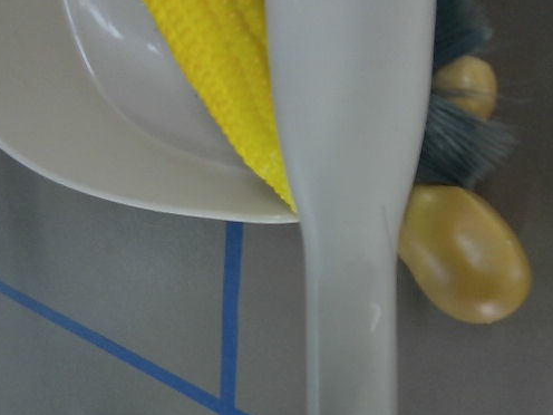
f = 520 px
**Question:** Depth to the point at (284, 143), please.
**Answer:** 5.4 inches.

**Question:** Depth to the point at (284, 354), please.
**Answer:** 9.6 inches.

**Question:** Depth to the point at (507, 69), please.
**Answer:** 6.2 inches.

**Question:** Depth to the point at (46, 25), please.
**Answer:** 9.8 inches.

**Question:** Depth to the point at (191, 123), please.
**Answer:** 9.3 inches.

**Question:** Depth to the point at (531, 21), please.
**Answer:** 6.0 inches.

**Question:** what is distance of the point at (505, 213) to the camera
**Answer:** 6.7 inches.

